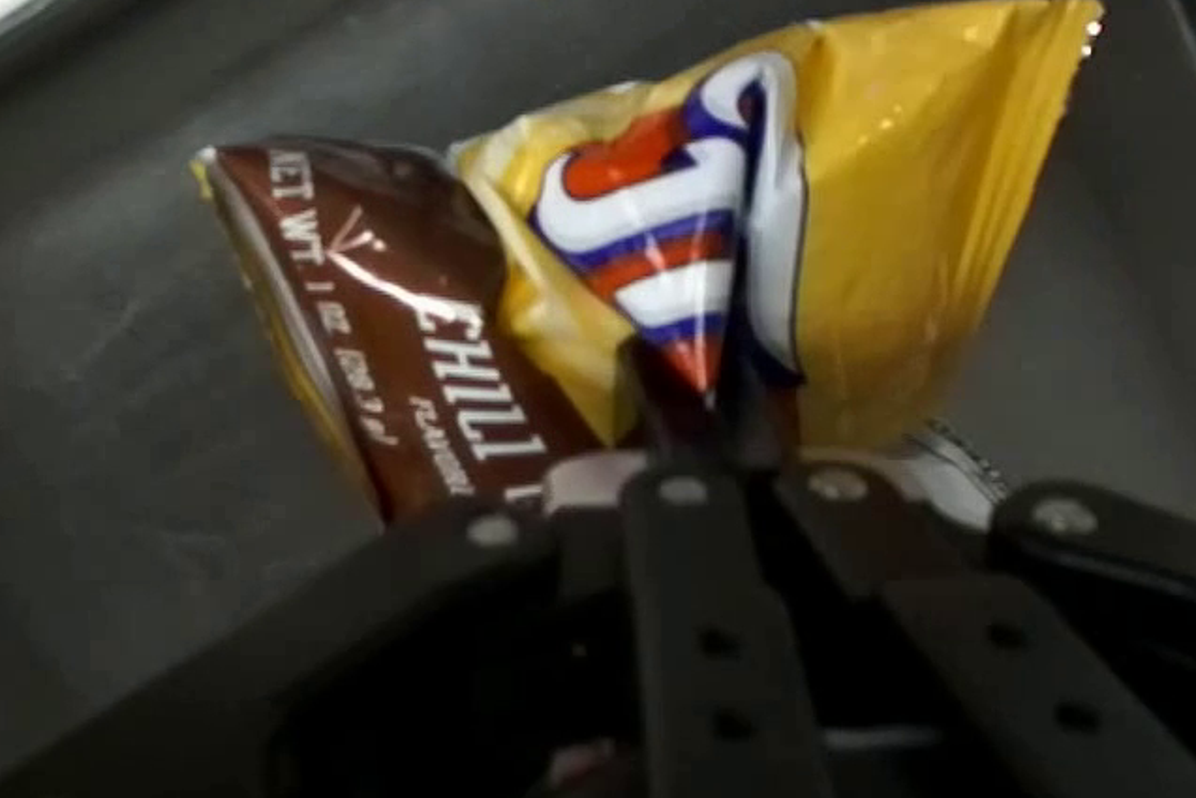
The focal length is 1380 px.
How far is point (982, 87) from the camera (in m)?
0.144
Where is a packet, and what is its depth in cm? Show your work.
Location: (759, 207)
Opposite edges: (267, 317), (1022, 214)
Apparent size = √((1022 - 267)² + (317 - 214)²) = 762 px
Physical size ≈ 8.9 cm
Distance from the camera = focal length × physical size / apparent size = 1380 × 8.9 / 762 = 16.1 cm
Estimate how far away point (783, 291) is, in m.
0.149
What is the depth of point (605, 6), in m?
0.383
